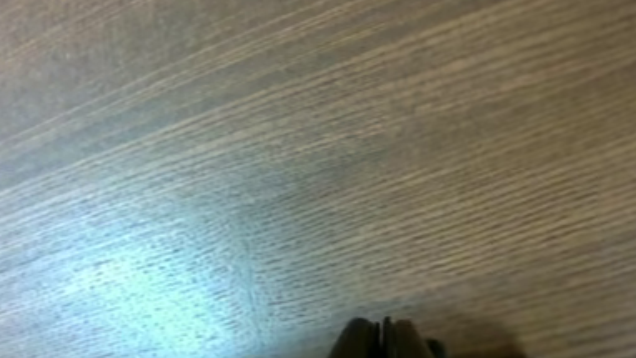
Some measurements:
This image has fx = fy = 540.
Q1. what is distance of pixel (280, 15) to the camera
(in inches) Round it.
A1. 9 in

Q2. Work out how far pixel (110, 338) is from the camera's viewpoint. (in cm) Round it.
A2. 24 cm

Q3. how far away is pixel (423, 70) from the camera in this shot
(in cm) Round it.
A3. 19 cm

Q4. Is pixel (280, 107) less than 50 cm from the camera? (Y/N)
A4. Y

